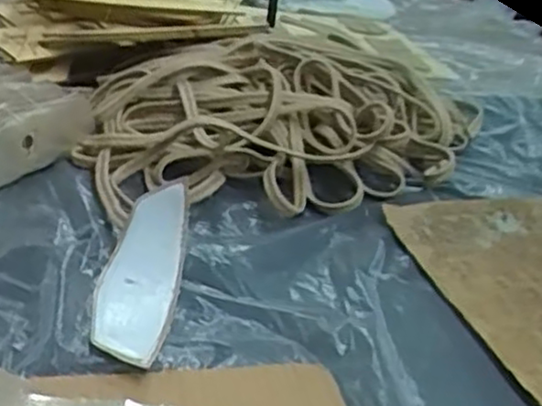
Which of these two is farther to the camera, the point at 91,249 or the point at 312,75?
the point at 312,75

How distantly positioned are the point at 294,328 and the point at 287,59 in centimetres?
27.5

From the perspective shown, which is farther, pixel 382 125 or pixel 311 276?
pixel 382 125

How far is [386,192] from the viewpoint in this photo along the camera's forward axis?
0.618 metres

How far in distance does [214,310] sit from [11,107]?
0.244 metres

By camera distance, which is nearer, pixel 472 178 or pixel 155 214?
pixel 155 214

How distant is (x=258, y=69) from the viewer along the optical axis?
631 mm

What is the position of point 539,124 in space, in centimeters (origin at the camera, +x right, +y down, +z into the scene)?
(28.4, -8.3, 78.0)

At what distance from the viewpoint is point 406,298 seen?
50.7 centimetres

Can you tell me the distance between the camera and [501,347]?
462 millimetres

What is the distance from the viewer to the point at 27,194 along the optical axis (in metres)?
0.570

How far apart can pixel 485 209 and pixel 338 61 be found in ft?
0.621

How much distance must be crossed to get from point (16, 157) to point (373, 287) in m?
0.290

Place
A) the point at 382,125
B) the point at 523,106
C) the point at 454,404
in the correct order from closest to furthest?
the point at 454,404, the point at 382,125, the point at 523,106

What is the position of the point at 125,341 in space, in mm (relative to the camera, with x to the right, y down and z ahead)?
(-83, 80, 419)

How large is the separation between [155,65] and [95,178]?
12.8cm

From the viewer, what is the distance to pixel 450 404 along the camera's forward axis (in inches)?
16.43

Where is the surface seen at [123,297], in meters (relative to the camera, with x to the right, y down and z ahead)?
(-0.093, 0.060, 0.460)

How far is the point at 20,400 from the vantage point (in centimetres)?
34.0

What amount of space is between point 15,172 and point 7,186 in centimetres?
1.7

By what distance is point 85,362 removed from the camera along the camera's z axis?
1.336ft

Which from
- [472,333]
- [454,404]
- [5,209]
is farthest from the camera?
[5,209]

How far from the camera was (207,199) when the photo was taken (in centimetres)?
57.5
